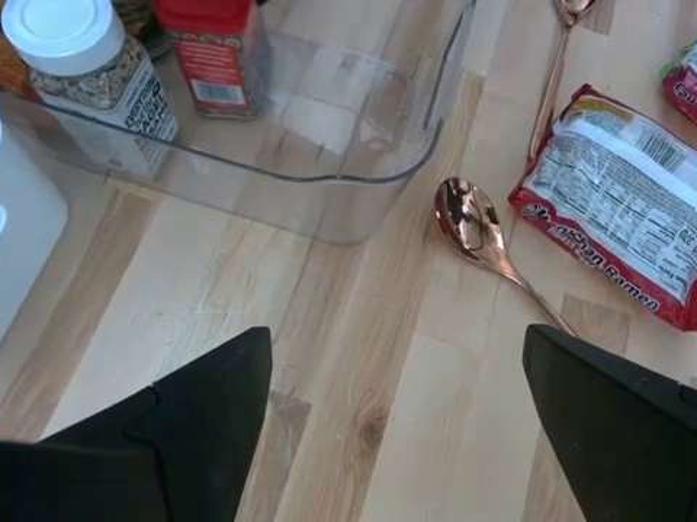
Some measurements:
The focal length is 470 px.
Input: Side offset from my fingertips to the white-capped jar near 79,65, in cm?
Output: For the white-capped jar near 79,65: 13 centimetres to the left.
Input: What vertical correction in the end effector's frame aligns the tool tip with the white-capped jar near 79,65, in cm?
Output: The up/down offset of the white-capped jar near 79,65 from the tool axis, in the tool frame, is 7 centimetres up.
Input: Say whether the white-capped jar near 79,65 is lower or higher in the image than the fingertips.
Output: In the image, the white-capped jar near 79,65 appears higher than the fingertips.
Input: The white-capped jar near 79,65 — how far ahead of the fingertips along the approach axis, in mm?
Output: Roughly 121 millimetres ahead of the tips.
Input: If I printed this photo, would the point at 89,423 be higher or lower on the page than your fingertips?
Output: The point at 89,423 is lower in the photo.
